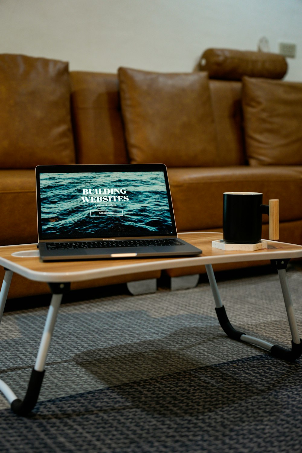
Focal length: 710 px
distance from camera to the laptop keyboard in feet? A rough figure will do.
5 feet
Under 2 feet from the camera, the black mug? Answer yes or no.
no
So which is further, the wooden coaster or the point at (8, 105)?
the point at (8, 105)
How far would I have to move to get from the laptop @ (106, 213) to the wooden coaster @ (239, 246) in a straight line in feet? A rough figure will do.
1 foot
what depth is the laptop at
In feet, please. A rough figure will do.
5 feet
